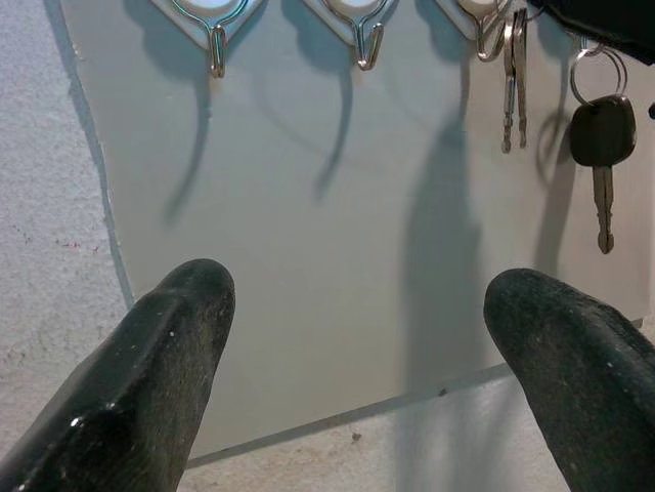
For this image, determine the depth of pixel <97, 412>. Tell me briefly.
Roughly 5.3 cm.
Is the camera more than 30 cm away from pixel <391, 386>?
no
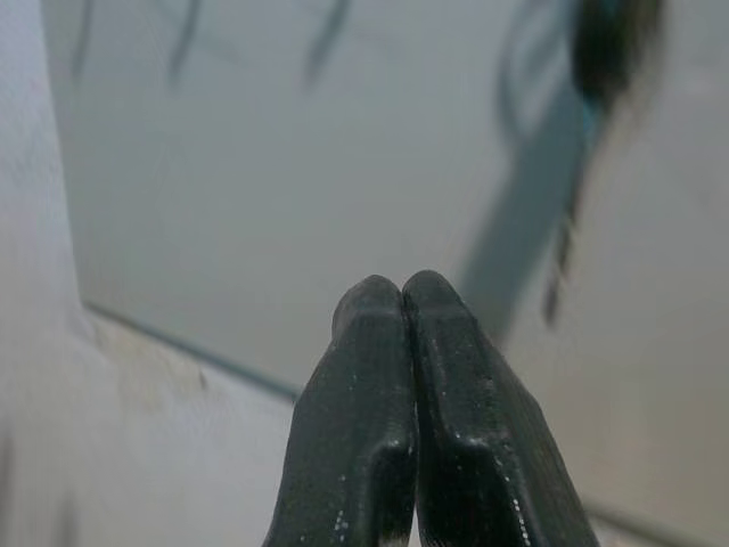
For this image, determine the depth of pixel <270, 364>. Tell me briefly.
Roughly 19.3 cm.
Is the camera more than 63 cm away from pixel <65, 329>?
no
